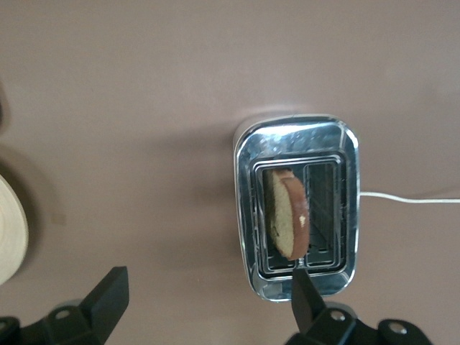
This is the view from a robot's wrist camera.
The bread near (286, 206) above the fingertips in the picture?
yes
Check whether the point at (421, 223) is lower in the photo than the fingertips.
no
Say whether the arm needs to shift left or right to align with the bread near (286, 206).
right
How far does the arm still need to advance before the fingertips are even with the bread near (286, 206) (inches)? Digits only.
6.0
